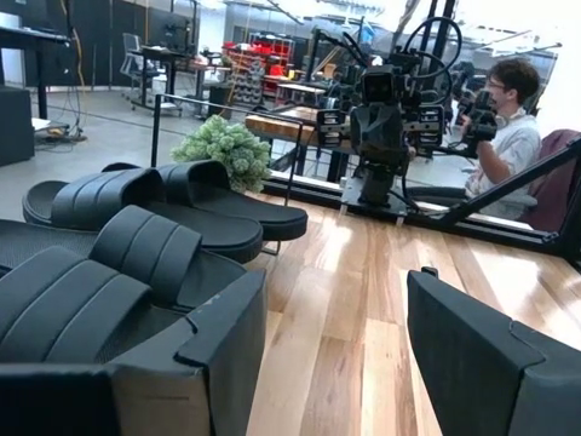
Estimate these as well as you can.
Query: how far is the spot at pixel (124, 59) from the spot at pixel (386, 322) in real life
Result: about 5.480m
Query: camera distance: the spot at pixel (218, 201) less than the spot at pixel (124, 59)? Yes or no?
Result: yes
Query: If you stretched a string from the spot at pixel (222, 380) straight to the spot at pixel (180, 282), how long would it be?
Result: about 0.242m
